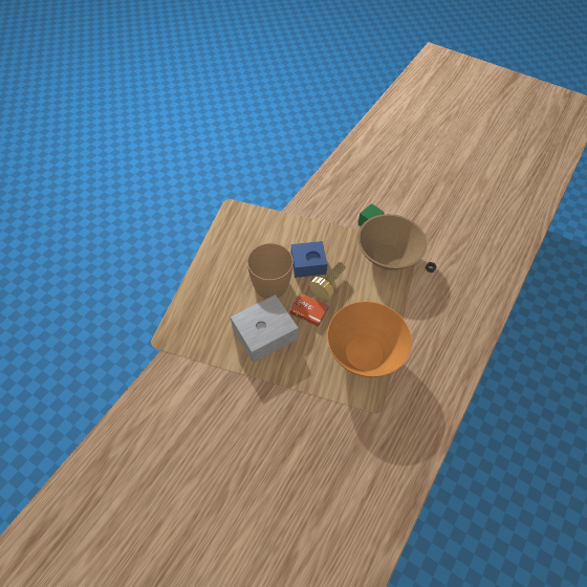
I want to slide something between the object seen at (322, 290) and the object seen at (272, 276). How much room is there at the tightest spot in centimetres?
4 cm
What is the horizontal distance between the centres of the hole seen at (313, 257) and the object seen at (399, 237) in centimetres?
16 cm
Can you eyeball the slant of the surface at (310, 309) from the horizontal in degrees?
0°
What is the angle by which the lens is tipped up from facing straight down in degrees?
33°
